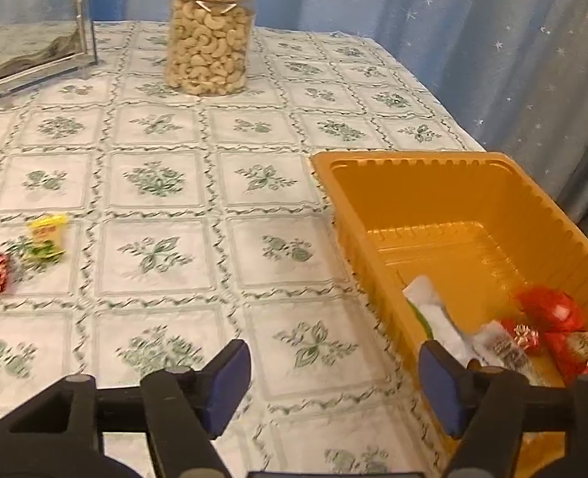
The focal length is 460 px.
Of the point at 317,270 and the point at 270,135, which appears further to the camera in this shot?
the point at 270,135

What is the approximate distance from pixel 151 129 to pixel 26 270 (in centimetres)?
19.9

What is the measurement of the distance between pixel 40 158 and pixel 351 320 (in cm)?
30.4

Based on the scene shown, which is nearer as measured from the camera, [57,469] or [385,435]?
[57,469]

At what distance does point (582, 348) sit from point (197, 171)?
1.133 ft

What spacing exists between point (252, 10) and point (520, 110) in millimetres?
948

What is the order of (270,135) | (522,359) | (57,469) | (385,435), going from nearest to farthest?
(57,469) → (385,435) → (522,359) → (270,135)

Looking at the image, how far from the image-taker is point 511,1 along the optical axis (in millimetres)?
773

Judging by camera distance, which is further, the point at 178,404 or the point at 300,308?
the point at 300,308

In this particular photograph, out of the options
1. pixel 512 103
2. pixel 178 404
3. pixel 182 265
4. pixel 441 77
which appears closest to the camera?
pixel 178 404

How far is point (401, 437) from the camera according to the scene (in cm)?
24.8

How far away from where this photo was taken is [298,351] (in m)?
0.283

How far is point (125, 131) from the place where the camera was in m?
0.418

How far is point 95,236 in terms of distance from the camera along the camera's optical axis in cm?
32.0

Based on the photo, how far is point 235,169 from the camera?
15.94 inches

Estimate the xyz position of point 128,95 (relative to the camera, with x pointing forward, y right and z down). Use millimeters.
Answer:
(468, -186, -157)

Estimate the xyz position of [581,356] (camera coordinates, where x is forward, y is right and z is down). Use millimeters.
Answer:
(274, 205, 85)

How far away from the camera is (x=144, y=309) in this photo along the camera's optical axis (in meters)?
0.284

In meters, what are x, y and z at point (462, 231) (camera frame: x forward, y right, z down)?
(0.405, 0.156, -0.007)

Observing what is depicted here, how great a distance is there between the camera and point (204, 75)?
486 mm

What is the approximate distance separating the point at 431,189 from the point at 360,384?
188mm

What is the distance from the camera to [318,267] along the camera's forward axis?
0.340 m

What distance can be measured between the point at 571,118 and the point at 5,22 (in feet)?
4.289
